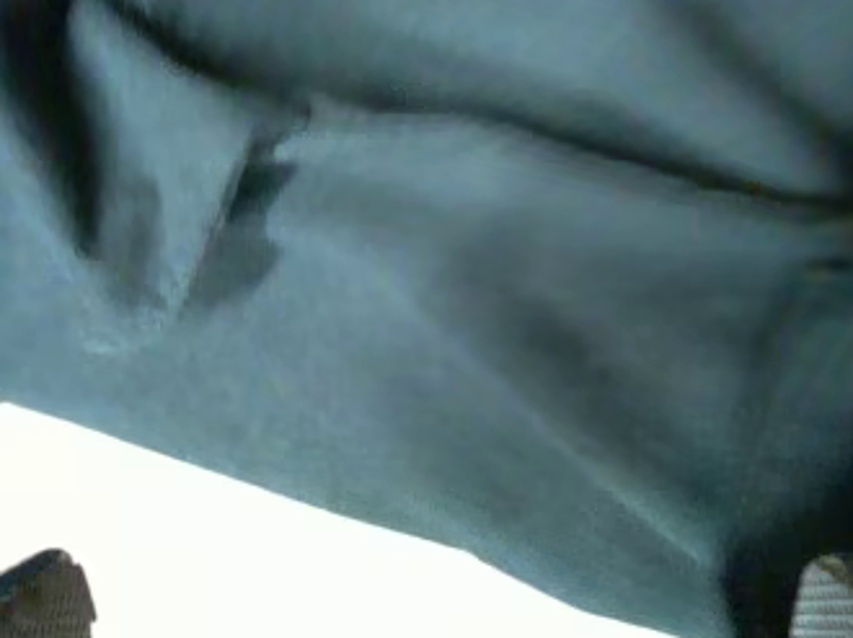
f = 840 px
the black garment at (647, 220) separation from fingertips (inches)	3
